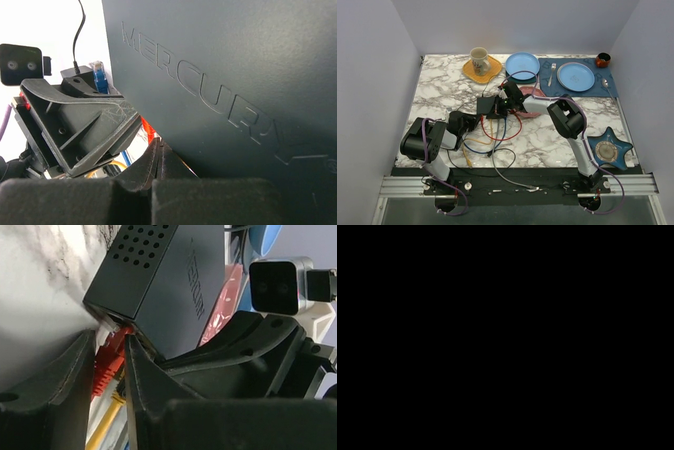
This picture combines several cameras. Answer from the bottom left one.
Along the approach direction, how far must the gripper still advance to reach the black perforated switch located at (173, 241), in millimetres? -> Roughly 30 mm ahead of the tips.
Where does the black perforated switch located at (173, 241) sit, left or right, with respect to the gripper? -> That's right.
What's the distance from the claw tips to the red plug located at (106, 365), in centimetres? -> It's 1 cm.
